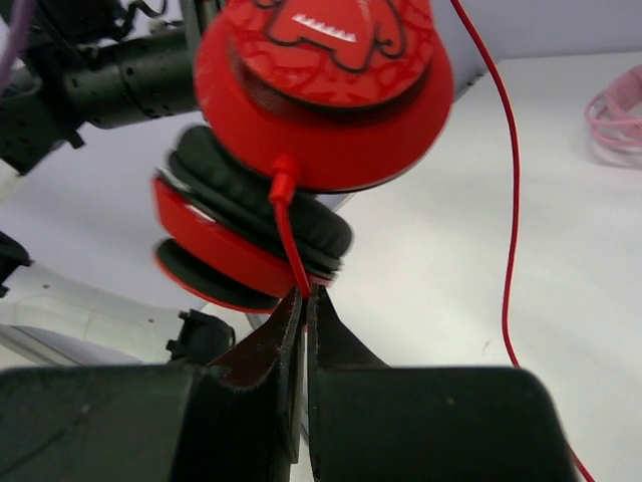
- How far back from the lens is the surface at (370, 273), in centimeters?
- It's roughly 60.3 centimeters from the lens.
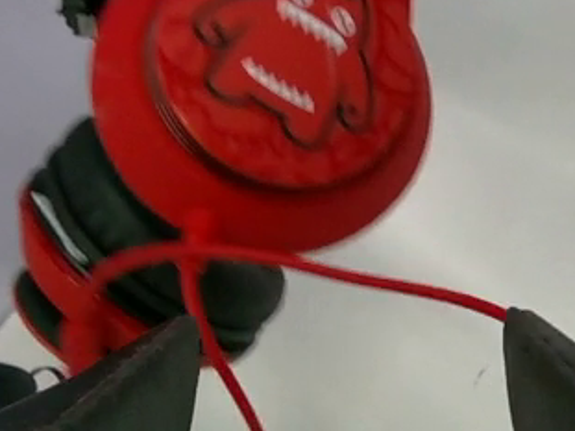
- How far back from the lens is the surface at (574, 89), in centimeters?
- It's roughly 50.1 centimeters from the lens.
